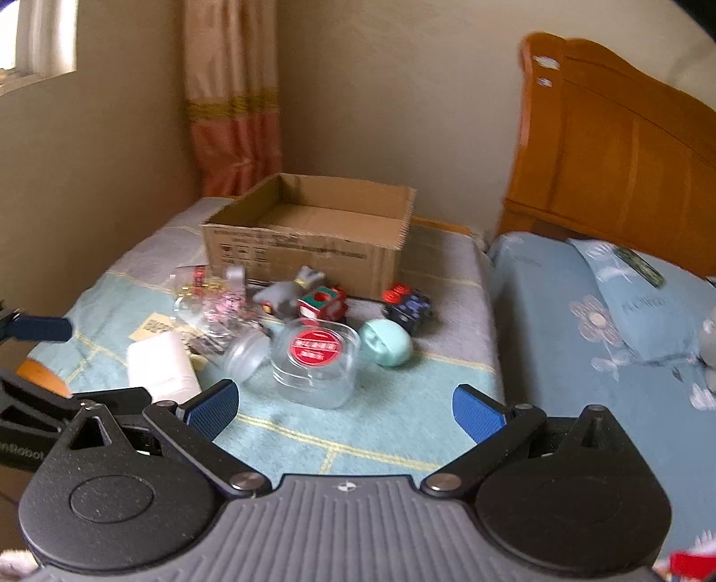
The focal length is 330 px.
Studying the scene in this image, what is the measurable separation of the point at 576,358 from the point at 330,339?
0.468 m

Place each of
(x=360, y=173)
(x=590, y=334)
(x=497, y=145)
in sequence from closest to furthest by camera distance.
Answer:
(x=590, y=334) → (x=497, y=145) → (x=360, y=173)

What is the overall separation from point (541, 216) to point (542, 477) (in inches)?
36.92

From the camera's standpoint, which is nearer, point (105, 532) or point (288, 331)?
point (105, 532)

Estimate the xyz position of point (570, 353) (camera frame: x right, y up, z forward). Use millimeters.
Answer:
(405, -83, 500)

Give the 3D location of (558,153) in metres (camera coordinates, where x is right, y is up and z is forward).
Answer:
(0.567, 0.413, 0.692)

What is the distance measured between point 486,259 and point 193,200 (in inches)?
31.93

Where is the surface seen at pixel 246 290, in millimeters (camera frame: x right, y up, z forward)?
(-123, 21, 397)

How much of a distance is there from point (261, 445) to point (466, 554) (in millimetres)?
248

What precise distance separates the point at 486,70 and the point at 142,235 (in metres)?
1.076

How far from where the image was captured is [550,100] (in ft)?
2.100

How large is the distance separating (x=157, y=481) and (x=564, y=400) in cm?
54.2

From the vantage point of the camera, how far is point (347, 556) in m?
0.039

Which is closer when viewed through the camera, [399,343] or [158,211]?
[399,343]

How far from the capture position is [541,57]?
60.1 centimetres

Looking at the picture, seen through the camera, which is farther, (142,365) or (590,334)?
(590,334)

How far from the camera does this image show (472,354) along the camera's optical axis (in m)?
0.351

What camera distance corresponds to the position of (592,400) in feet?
1.368

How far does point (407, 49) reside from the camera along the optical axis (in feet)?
2.532

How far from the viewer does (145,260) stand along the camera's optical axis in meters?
0.460

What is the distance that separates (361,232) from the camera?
0.531m

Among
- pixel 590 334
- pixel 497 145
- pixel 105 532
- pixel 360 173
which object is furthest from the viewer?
pixel 360 173

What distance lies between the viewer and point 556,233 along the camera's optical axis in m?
0.804
